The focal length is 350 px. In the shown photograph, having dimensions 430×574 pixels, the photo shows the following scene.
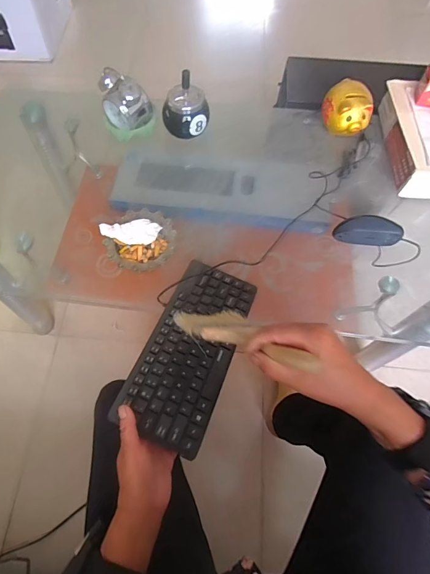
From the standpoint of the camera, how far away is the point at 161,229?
64.1 cm

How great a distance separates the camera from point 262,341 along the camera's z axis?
14.39 inches

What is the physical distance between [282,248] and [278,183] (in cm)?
15.0

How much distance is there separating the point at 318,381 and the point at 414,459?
4.05 inches

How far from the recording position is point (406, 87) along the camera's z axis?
2.621 feet

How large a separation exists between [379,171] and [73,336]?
2.922ft

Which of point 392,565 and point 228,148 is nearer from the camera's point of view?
point 392,565

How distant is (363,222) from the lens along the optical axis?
642 millimetres

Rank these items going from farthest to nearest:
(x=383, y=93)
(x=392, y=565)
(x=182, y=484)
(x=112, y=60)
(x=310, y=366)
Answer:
(x=112, y=60) → (x=383, y=93) → (x=182, y=484) → (x=392, y=565) → (x=310, y=366)

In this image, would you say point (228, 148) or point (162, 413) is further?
point (228, 148)

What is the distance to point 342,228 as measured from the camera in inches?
25.85

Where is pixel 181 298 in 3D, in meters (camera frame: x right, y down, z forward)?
(-0.058, 0.020, 0.559)

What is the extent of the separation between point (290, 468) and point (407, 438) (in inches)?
24.72

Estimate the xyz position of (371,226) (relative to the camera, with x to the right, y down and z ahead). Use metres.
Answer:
(0.264, -0.102, 0.639)

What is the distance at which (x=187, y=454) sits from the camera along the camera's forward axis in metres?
0.433

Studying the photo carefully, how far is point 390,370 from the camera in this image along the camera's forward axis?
3.224ft

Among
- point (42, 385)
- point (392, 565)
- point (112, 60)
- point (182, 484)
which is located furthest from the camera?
point (112, 60)

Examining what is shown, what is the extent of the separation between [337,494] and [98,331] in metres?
0.724

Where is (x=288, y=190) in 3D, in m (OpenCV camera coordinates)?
(0.153, -0.207, 0.789)

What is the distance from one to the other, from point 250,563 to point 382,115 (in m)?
0.885

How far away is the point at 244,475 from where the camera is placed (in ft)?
2.895

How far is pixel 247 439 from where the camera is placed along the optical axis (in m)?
0.920
